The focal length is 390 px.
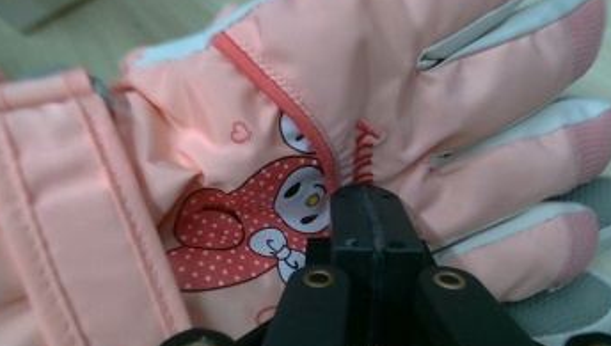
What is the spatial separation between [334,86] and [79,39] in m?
0.233

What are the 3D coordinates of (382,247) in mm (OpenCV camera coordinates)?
(15, 15, 76)

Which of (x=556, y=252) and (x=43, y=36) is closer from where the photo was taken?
(x=556, y=252)

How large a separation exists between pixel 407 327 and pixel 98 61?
0.782ft

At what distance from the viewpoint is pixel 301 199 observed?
9.8cm

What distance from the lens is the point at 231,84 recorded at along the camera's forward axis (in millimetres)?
88

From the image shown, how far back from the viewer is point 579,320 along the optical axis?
94mm

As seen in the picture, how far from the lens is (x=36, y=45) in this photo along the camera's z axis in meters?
0.260

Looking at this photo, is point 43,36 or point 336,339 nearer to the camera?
point 336,339

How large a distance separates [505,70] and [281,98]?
55 millimetres

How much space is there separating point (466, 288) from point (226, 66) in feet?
0.221

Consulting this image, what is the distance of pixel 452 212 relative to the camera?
0.326ft

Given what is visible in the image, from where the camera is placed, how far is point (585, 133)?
0.107m

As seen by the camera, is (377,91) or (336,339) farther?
(377,91)

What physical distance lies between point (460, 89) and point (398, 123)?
17mm

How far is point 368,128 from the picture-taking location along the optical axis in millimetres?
94

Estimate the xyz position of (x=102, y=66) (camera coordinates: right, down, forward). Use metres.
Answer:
(-0.120, -0.063, 0.236)

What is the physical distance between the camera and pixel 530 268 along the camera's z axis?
0.313ft

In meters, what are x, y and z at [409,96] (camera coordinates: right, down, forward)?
(0.026, -0.019, 0.094)

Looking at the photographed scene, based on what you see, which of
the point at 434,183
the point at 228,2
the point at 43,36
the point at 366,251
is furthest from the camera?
the point at 43,36

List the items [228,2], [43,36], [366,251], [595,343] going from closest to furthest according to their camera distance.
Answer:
[595,343] < [366,251] < [228,2] < [43,36]

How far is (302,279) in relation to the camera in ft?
0.230

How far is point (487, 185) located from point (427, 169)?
0.016 meters
